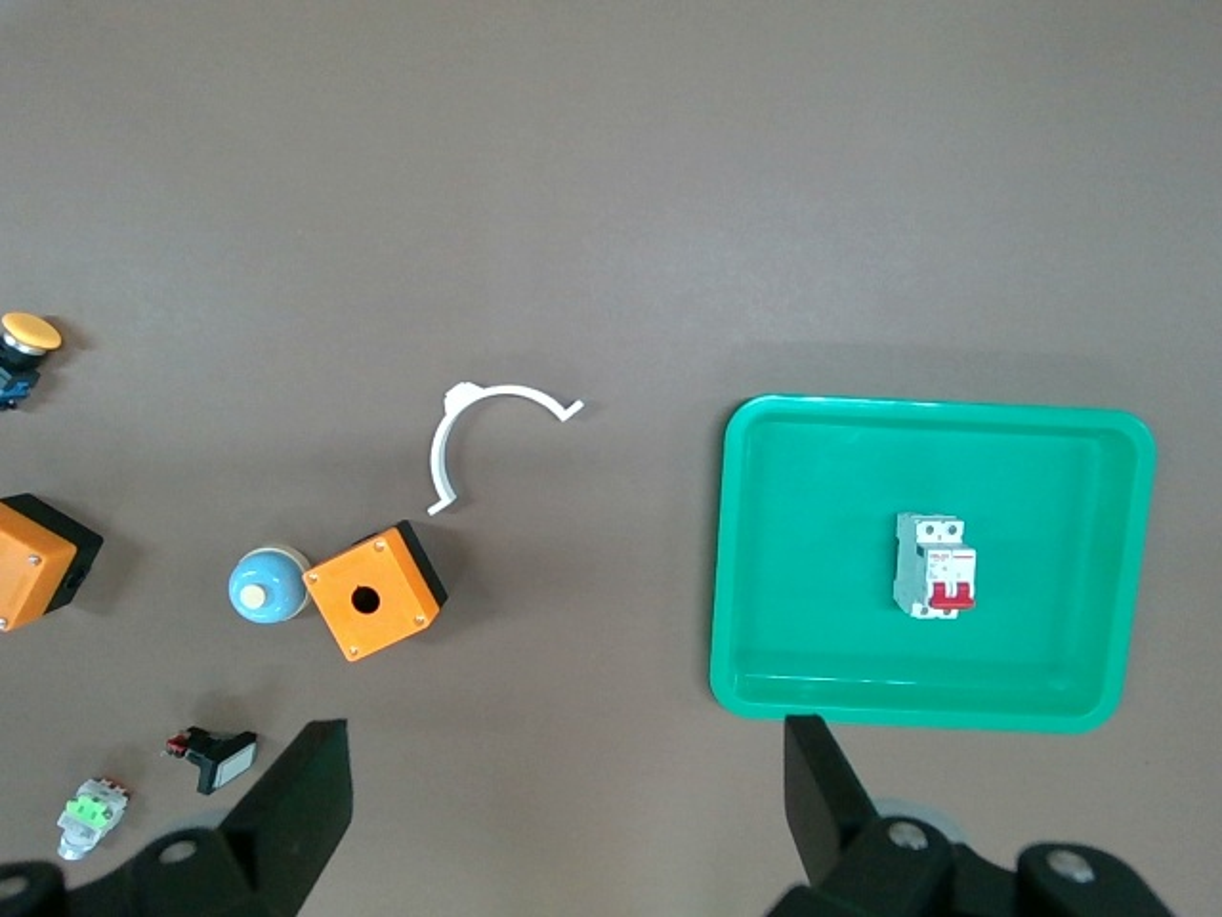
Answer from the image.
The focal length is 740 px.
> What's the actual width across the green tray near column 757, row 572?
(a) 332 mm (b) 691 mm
(a) 332 mm
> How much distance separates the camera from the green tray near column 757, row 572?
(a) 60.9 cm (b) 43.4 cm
(a) 60.9 cm
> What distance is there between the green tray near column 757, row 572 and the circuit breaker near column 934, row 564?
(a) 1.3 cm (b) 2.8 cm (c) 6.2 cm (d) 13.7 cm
(d) 13.7 cm
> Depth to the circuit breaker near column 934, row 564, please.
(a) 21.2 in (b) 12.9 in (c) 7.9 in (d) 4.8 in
(a) 21.2 in
